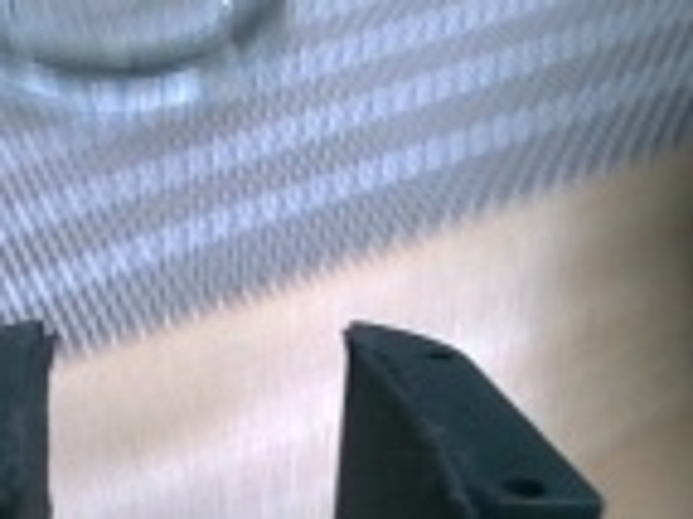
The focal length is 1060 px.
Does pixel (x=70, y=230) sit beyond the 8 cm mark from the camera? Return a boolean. True
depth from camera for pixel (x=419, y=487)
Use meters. It's about 0.083 m away.
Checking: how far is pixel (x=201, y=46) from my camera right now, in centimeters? Approximately 16.5 cm.
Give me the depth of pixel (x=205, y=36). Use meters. 0.164 m, roughly.
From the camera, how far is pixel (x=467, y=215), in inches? It's about 6.4 in away.
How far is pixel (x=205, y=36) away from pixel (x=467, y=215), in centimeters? I get 4.8 cm.
